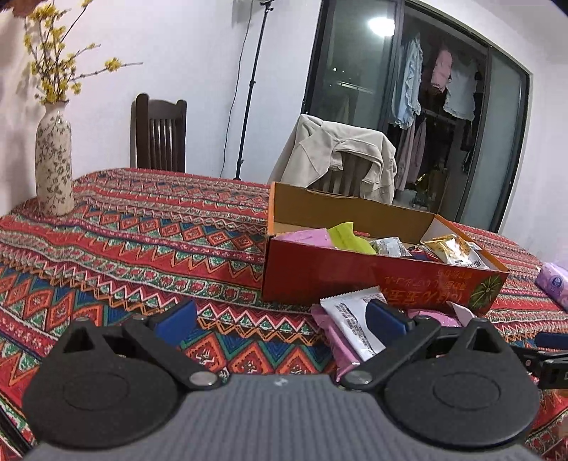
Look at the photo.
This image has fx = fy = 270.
### How far away does pixel x=466, y=160 sit from the point where this was shot?
A. 9.7 feet B. 2.9 feet C. 5.3 feet D. 17.8 feet
A.

### How far is pixel x=356, y=439 away from pixel x=466, y=160?
A. 13.3 feet B. 27.0 feet
A.

### please estimate depth for pixel x=461, y=348
A. 0.2 feet B. 1.0 feet C. 0.5 feet
A.

